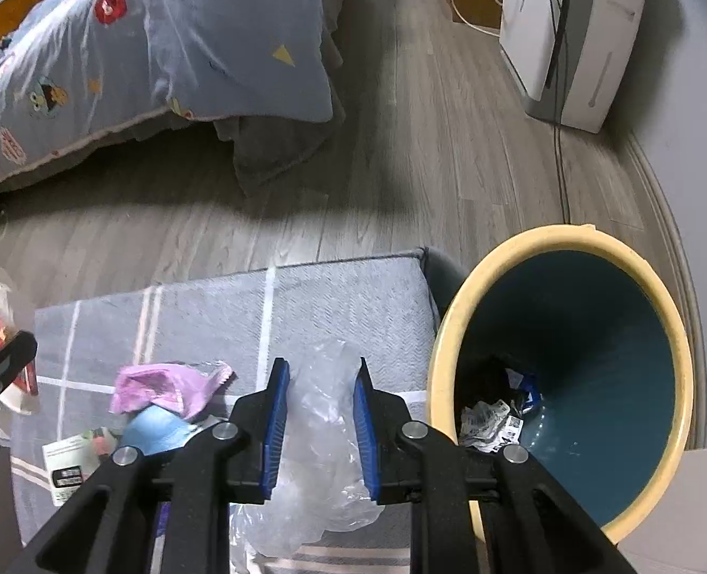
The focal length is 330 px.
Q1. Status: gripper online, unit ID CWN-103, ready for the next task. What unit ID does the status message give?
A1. The unit ID is CWN-103.

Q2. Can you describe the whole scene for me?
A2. A black gripper with blue pads is positioned over a clear, crumpled plastic bag on a grey checked cloth surface, with several wrappers lying to the left. A bin with a yellow rim stands on the right with some rubbish inside. Behind them are a wood-look floor, bedding with printed pictures and a white appliance by the wall.

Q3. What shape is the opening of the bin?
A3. The opening of the bin is round.

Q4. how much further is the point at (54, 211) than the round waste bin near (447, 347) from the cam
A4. 51.8 centimeters, approximately.

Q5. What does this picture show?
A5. It shows a gripper over a cloth-covered surface scattered with plastic and wrappers, next to an open bin in a room with a bed.

